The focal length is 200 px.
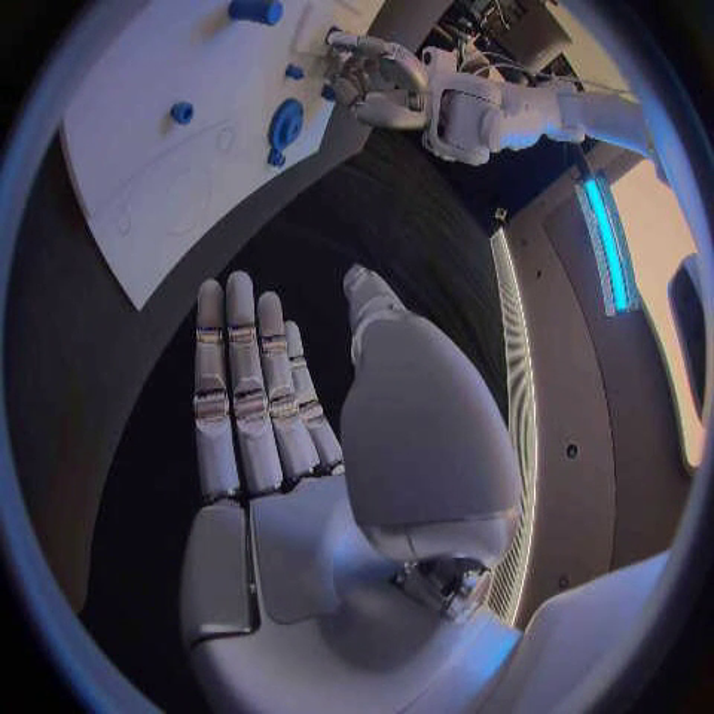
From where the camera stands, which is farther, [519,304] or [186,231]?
[519,304]

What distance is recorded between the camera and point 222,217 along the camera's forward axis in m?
0.219

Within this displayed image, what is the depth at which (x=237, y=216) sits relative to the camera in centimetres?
25.2

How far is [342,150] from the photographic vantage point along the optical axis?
0.472 m

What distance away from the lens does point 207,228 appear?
0.631 feet

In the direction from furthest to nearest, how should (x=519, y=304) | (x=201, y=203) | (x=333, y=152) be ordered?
(x=519, y=304), (x=333, y=152), (x=201, y=203)

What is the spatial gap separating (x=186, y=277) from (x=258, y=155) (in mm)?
162

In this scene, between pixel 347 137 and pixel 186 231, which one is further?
pixel 347 137

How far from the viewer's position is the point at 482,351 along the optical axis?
51.05 inches

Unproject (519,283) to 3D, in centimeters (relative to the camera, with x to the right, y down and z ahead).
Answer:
(190.0, -65.8, 174.4)

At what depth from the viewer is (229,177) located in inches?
6.94

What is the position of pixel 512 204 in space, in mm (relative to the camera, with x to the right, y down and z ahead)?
(2517, -1901, 2200)

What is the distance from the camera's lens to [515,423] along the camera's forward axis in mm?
1193

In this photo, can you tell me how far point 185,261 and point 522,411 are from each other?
187.8 centimetres

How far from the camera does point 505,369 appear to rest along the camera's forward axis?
1.453 metres

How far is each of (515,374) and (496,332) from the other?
35.2 cm

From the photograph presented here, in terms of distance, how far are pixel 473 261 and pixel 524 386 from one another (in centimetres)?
107.8

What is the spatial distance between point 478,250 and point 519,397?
4.644 feet

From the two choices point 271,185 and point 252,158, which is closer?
point 252,158

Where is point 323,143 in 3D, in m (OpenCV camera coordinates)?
(-0.061, -0.374, 0.345)

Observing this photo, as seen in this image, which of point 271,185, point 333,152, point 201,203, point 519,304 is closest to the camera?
point 201,203

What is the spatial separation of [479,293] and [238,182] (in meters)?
1.900

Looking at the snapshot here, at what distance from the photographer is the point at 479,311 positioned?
4.761ft
